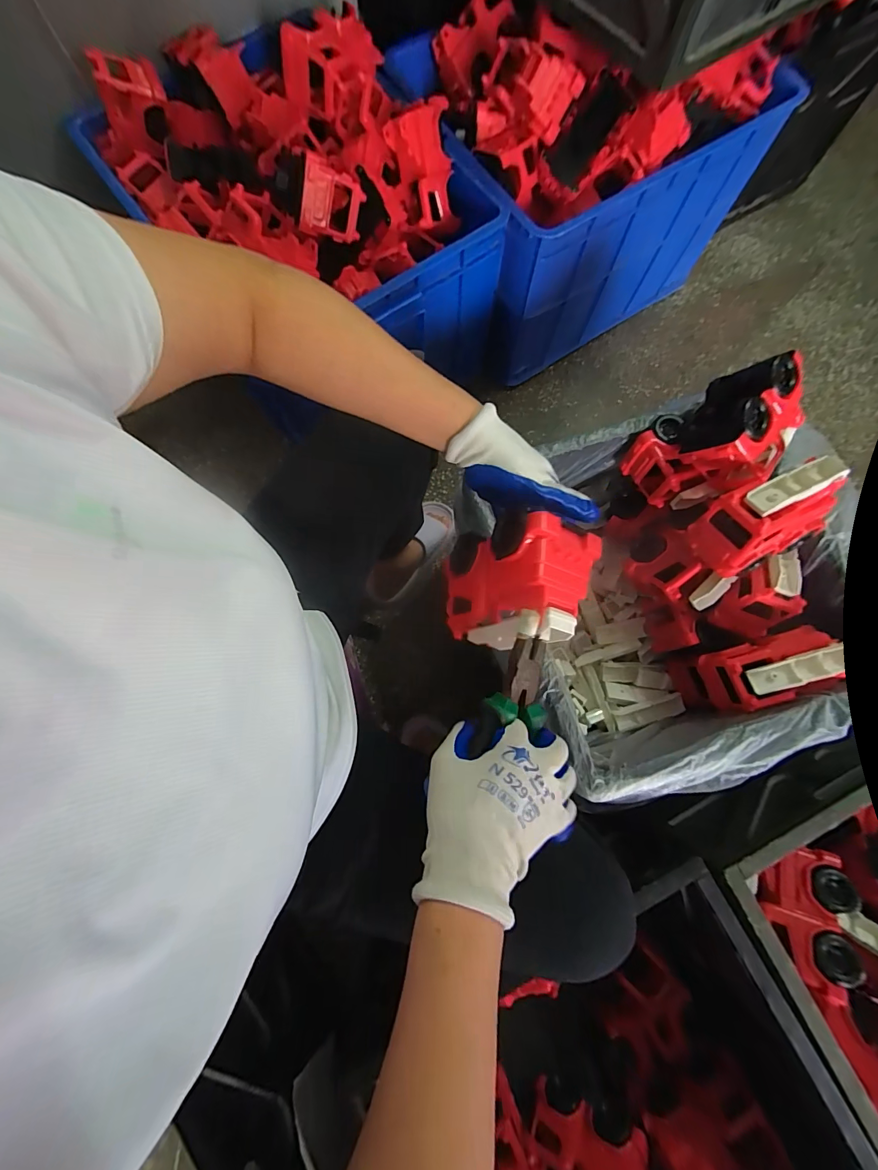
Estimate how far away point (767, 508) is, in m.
0.44
